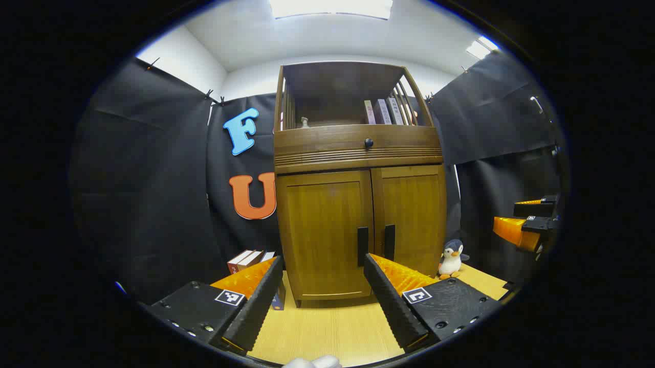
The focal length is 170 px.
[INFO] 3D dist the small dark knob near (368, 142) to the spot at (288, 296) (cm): 74.2
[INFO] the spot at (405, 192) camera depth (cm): 44.1
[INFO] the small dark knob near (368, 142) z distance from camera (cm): 42.1
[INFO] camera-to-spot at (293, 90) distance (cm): 65.8
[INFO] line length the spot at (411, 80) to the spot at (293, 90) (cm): 54.2
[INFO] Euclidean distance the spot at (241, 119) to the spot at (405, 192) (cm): 104.2
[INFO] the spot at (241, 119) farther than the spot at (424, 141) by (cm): 44.6
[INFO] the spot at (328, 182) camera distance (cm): 43.9
